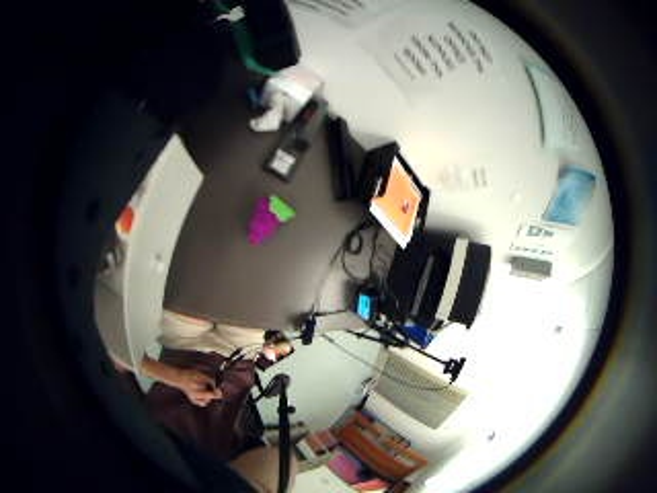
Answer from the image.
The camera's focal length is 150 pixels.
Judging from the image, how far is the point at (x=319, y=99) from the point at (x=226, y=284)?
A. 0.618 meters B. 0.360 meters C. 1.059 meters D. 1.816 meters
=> A.
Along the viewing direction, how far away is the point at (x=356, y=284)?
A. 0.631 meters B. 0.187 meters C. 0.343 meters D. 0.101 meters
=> A.
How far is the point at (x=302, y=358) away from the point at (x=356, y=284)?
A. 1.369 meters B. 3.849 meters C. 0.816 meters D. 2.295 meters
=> A.
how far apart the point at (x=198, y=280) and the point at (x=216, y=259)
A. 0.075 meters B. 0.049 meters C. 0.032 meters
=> A.
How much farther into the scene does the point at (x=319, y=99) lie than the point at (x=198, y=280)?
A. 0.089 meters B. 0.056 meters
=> A.
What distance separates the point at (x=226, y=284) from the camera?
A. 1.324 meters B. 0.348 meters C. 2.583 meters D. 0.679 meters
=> B.
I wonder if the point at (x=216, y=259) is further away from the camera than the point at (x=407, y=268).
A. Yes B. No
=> B.
